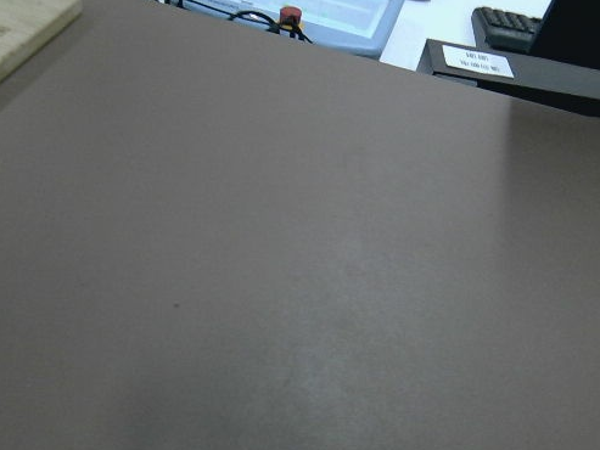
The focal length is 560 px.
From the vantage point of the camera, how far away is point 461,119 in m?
0.506

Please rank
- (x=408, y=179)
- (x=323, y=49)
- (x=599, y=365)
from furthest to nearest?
(x=323, y=49) → (x=408, y=179) → (x=599, y=365)

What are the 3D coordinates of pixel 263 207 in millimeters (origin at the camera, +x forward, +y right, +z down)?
(386, -25, -12)

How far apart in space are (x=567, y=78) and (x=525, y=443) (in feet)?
1.718

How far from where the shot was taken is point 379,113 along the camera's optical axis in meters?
0.491

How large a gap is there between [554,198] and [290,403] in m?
0.282

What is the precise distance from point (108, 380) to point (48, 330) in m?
0.045

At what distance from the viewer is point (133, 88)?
18.13 inches

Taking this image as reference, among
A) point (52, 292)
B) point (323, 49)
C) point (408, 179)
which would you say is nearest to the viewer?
point (52, 292)

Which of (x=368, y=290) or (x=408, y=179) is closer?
(x=368, y=290)

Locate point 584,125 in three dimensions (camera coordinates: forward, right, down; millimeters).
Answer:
(534, 266, -92)

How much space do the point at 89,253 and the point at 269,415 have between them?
5.75 inches

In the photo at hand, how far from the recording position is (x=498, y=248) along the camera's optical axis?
0.394 m

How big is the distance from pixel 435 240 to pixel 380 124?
133mm

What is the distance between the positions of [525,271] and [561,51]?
0.512 m

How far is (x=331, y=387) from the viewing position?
0.295 meters

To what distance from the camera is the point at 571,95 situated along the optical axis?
654 millimetres

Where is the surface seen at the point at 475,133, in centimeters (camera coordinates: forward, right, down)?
(49.4, 15.2, -7.9)

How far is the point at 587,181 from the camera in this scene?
1.537 feet

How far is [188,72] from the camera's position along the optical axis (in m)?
0.491

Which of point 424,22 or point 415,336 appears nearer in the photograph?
point 415,336

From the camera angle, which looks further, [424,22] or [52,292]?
[424,22]

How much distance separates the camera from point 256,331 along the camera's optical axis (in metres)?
0.313
